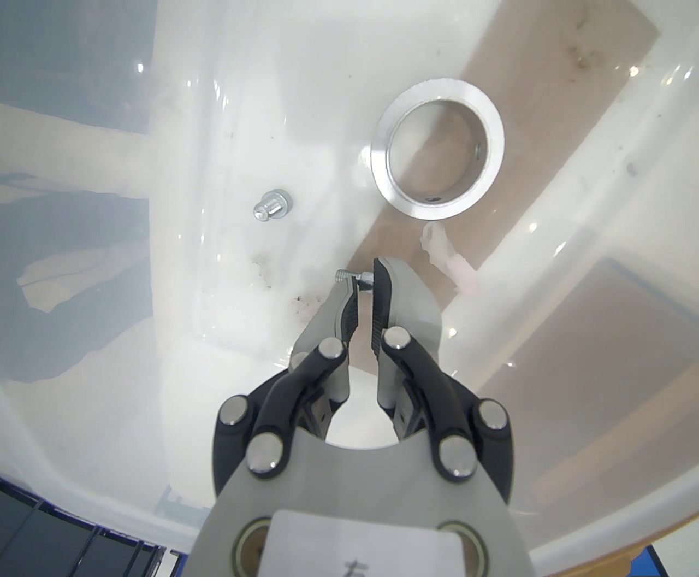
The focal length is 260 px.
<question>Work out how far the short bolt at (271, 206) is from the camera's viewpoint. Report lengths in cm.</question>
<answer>11.0 centimetres</answer>
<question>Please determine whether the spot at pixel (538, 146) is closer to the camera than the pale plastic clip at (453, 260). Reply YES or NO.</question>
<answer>YES</answer>
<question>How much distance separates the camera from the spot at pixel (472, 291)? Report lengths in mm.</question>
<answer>147 millimetres</answer>
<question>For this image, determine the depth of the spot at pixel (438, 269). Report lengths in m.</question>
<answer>0.140 metres</answer>
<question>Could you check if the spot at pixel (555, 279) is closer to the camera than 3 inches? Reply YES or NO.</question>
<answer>NO</answer>
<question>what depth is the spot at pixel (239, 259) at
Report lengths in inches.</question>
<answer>5.4 inches</answer>
